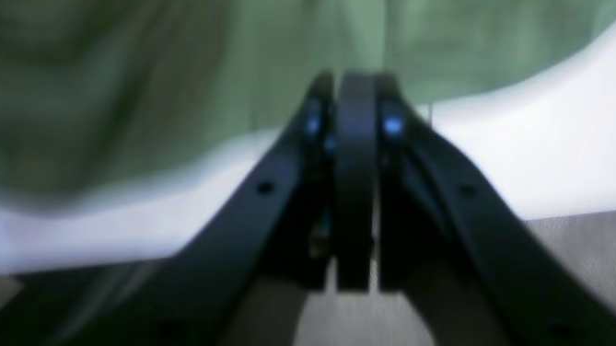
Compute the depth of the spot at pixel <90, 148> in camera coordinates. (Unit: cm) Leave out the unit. 20.3
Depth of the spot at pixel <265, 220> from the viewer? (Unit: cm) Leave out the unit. 7.6
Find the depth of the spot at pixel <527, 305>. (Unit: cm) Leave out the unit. 5.8
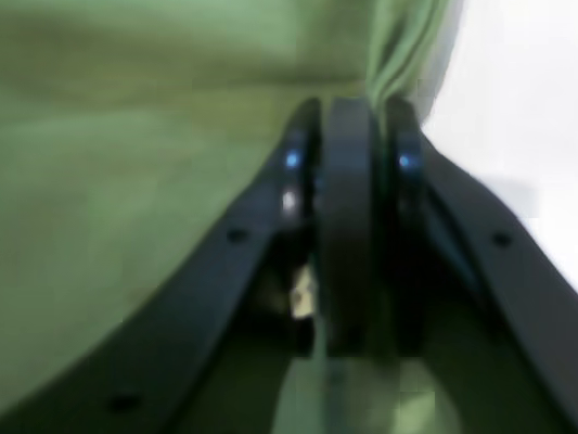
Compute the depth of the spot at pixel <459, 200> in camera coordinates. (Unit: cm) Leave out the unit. 8.7
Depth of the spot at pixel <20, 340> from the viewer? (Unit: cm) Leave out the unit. 16.1
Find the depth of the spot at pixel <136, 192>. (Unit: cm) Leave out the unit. 15.4
